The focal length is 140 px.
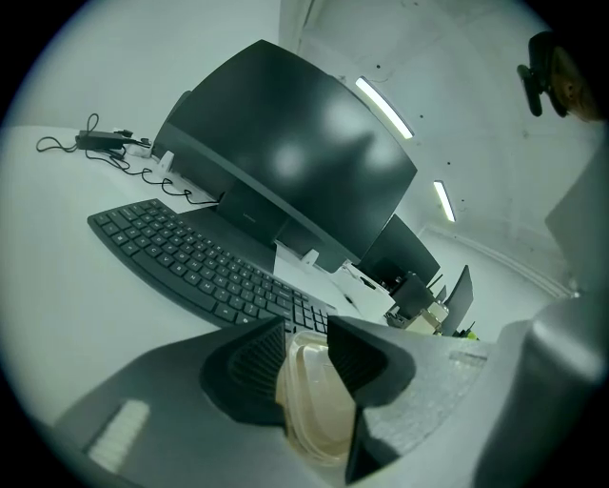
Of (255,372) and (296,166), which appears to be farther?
(296,166)

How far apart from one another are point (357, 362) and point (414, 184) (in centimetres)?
394.4

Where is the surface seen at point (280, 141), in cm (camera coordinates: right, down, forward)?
(-4.8, -19.2, 23.1)

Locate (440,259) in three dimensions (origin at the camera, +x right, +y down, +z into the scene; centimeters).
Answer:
(322.1, 35.3, 270.3)

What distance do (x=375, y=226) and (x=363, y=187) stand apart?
0.095 m

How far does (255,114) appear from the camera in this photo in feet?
0.676

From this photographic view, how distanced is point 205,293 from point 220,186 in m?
0.364

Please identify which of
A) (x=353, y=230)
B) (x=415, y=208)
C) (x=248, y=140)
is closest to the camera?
(x=248, y=140)

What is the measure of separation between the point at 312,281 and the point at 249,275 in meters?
0.225

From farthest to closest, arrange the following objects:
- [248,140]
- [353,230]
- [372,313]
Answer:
1. [372,313]
2. [353,230]
3. [248,140]

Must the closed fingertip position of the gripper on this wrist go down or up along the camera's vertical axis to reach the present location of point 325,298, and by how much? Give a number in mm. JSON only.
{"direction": "down", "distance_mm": 87}

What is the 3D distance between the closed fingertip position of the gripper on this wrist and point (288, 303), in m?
0.113

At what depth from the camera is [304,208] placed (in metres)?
0.273

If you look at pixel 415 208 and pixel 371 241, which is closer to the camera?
pixel 371 241

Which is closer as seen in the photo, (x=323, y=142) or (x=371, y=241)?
(x=323, y=142)

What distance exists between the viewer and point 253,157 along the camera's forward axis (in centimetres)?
22.9

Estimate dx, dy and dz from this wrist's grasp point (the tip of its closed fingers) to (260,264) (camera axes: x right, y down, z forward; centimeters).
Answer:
(-9.7, -1.5, 16.2)

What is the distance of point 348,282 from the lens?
48.6 centimetres

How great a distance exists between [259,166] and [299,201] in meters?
0.099

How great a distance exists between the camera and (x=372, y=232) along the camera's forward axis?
0.322 metres

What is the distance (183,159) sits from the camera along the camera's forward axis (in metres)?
0.320

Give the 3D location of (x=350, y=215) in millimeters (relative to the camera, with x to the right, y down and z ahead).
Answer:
(96, -63, 299)

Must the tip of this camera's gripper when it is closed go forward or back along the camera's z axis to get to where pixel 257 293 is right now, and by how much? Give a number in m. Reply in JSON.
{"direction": "forward", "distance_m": 0.076}

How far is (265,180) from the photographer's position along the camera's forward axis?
0.245 meters

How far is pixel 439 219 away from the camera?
3.012m

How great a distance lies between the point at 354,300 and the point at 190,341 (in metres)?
0.480

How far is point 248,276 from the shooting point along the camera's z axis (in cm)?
20.1
